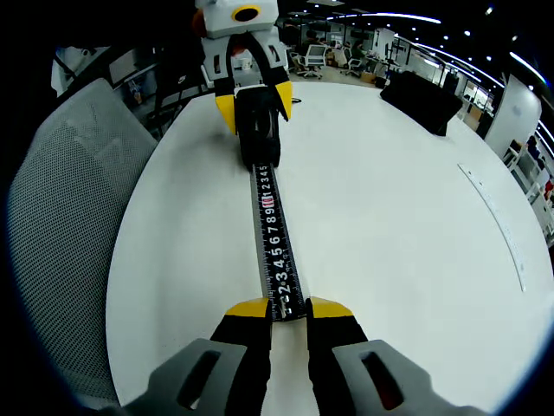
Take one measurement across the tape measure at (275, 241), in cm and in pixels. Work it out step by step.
True span ≈ 2.2 cm
Edge pixels: (261, 244), (288, 239)
Span in pixels = sqrt((288 - 261)^2 + (244 - 239)^2) = 27 px
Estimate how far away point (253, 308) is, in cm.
8.7
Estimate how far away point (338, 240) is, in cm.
15.6
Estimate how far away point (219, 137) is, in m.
0.265
